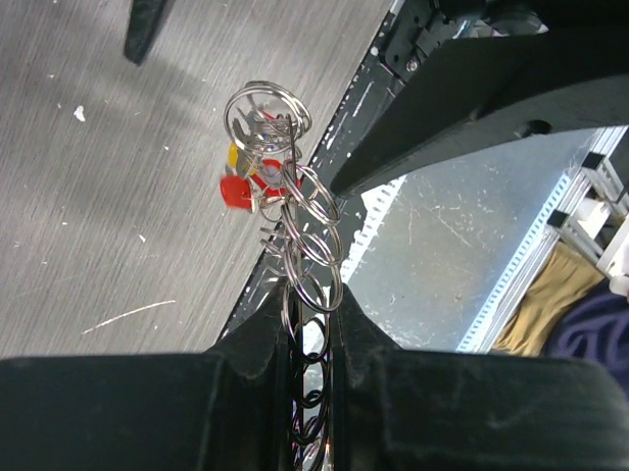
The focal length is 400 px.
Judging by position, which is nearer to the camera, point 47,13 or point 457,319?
point 47,13

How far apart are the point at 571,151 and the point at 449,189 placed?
287mm

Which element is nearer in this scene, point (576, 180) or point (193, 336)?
point (193, 336)

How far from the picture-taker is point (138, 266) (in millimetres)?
344

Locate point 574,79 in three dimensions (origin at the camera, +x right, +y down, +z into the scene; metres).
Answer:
(0.065, -0.040, 0.100)

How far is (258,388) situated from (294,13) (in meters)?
0.34

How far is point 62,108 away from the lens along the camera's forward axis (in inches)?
10.69

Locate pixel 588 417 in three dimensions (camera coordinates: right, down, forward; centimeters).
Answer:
(2.2, 1.4, 3.1)

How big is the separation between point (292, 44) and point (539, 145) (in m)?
0.44

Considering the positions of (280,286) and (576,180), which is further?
(576,180)

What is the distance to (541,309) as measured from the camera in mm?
1056

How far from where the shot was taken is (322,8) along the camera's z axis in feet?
1.12

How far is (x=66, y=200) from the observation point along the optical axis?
0.967ft

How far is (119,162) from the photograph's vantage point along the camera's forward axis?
30.4 centimetres

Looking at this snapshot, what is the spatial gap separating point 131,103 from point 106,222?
95 millimetres

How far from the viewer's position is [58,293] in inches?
12.48

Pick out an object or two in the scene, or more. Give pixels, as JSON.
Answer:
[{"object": "keyring", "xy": [306, 260]}]

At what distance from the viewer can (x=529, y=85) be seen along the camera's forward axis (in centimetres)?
11.0
